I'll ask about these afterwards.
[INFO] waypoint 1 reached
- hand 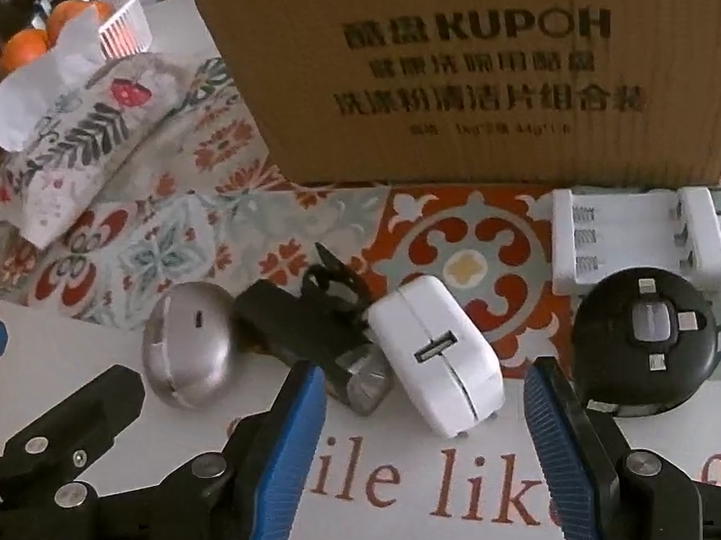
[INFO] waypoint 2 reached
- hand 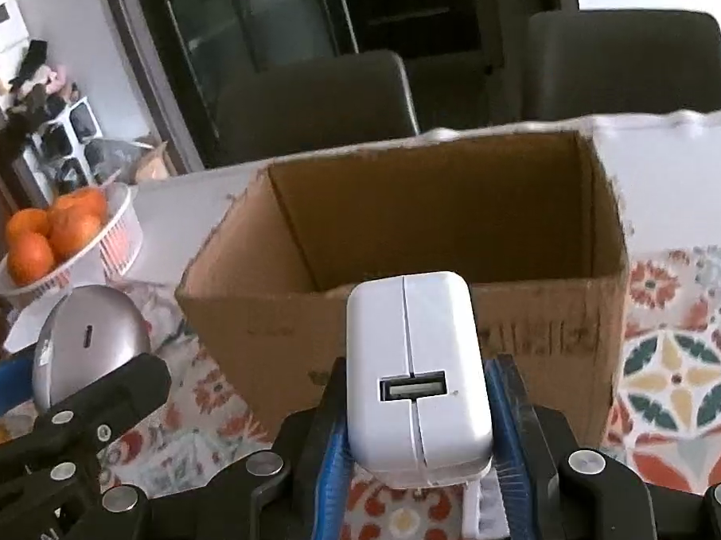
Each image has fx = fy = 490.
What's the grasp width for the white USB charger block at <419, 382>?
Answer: 1.1in
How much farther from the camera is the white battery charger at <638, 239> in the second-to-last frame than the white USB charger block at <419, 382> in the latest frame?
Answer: 4.0in
